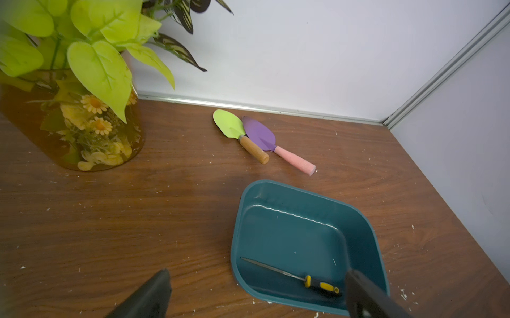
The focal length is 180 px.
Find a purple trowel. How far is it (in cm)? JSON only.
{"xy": [259, 133], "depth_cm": 45.3}
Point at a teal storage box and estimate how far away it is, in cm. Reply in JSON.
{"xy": [298, 231], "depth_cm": 34.1}
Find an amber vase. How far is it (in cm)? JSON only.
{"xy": [75, 128], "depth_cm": 23.2}
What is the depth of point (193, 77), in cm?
42.9
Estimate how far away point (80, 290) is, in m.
0.217
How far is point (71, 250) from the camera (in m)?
0.235
